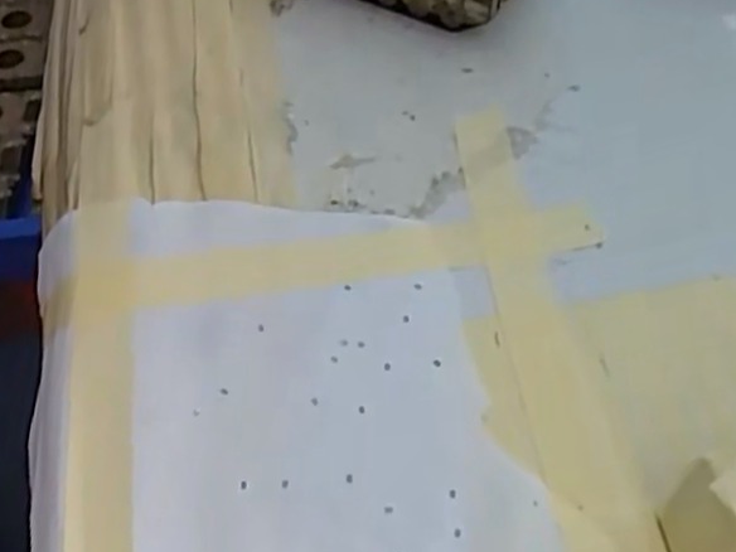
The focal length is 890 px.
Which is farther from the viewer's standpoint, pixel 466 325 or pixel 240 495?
pixel 466 325

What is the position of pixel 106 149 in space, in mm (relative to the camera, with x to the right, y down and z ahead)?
(-76, -37, 251)

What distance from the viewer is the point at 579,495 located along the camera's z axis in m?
0.194

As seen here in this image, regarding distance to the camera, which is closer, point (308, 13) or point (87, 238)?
point (87, 238)

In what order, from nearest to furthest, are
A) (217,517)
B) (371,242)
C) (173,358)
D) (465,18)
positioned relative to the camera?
(217,517), (173,358), (371,242), (465,18)

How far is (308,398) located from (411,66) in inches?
4.77

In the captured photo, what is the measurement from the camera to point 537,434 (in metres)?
0.202

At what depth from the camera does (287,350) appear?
21.5cm

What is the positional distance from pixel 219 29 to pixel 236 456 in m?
0.141

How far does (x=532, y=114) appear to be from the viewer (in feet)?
0.859

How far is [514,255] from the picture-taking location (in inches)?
9.04

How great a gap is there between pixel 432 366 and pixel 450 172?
63mm

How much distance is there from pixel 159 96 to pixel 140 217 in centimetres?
4.3

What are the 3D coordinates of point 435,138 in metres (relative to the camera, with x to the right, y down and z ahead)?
(0.020, -0.040, 0.258)

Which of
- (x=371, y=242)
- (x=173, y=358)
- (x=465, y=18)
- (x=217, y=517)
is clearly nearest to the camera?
(x=217, y=517)

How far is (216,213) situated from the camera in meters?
0.238

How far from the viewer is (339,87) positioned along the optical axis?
10.78 inches

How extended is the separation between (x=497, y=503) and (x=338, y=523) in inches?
1.33

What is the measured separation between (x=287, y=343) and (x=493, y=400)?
0.165 ft

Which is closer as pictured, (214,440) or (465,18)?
(214,440)

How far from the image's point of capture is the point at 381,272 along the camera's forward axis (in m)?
0.227

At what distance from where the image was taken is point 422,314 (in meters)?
0.222

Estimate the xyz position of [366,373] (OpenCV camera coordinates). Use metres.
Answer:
(-0.001, 0.023, 0.212)
